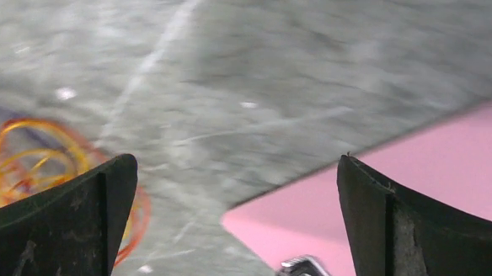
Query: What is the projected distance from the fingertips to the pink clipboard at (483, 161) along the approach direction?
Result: 1.4 centimeters
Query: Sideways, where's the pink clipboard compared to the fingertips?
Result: right: 11.7 centimeters
